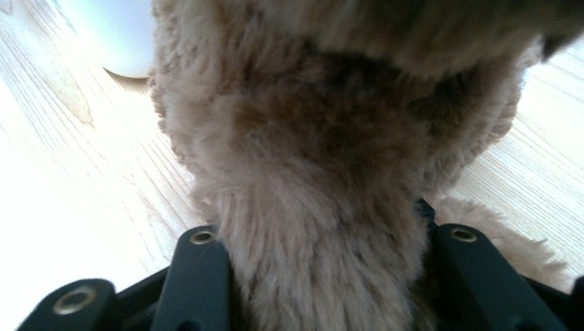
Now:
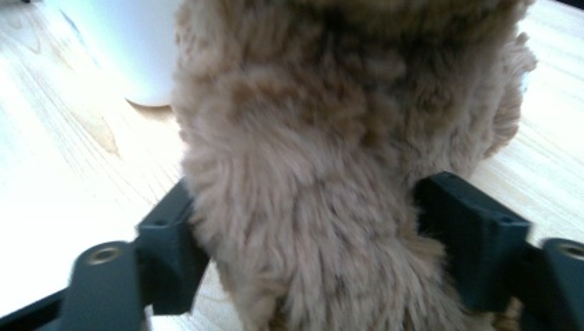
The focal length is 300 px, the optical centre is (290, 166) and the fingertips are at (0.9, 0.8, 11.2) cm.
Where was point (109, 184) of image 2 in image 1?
[81, 156]
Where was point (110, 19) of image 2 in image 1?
out of view
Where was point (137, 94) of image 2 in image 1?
[116, 64]
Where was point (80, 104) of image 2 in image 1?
[54, 71]
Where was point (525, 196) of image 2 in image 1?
[513, 189]
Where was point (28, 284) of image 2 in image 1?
out of view
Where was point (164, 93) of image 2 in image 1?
[145, 63]
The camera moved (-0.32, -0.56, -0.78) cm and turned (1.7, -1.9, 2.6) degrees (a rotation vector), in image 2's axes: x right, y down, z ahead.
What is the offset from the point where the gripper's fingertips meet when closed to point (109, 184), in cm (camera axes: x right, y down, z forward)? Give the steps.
Match in image 1: (81, 156)
Lens distortion: small
With the camera's turn undone = (81, 156) rotated by (-1.7, 1.9, -2.6) degrees = (95, 174)
Shift in x = 95 − 109 = -14 px
Pixels from centre = 95 − 290 = -195 px
Depth = (focal length × move right − pixels from centre × move ahead) ÷ shift = (300 × (-0.32) − (-195) × (-0.78)) ÷ (-14) = (-96 − 152.1) ÷ (-14) = -248.1 ÷ (-14) = 17.7 cm
Right of the camera = (x − centre x) × depth ÷ focal length = (109 − 290) × 17.7 ÷ 300 = -10.7 cm
Down from the camera = (y − centre y) × depth ÷ focal length = (184 − 166) × 17.7 ÷ 300 = 1.1 cm
Offset = (right, down, depth) − fingertips = (-10.7, 1.1, 17.7) − (0.9, 0.8, 11.2) = (-11.6, 0.3, 6.5) cm
Between the fingers? no
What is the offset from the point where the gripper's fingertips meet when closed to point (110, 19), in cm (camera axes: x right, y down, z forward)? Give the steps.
Match in image 1: out of view, so can't triangulate
Estimated depth ≈ 15.6 cm
Right of the camera ≈ -9.5 cm
Down from the camera ≈ -7.7 cm
Offset = (right, down, depth) − fingertips = (-9.5, -7.7, 15.6) − (0.9, 0.8, 11.2) = (-10.4, -8.5, 4.4) cm
Between the fingers? no
